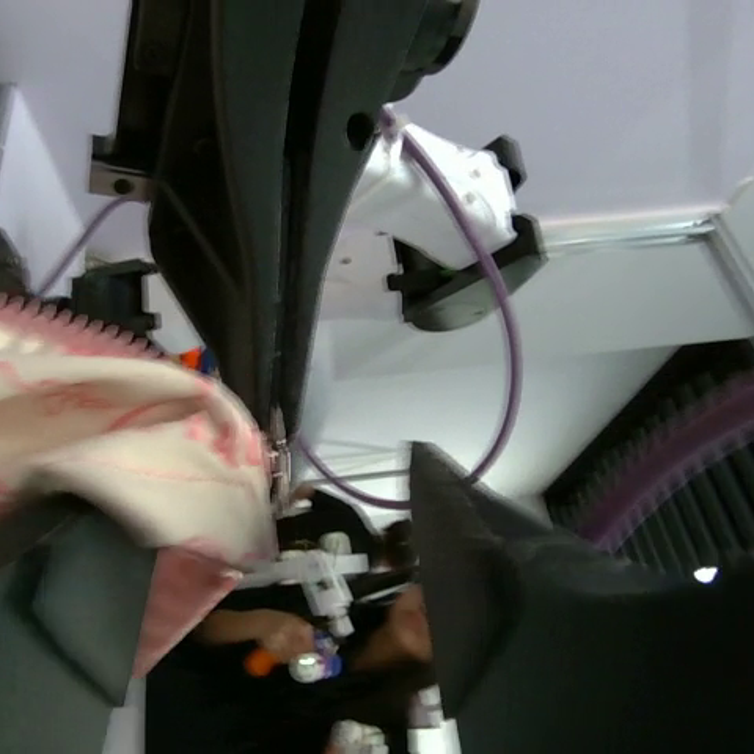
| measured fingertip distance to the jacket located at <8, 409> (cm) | 6 |
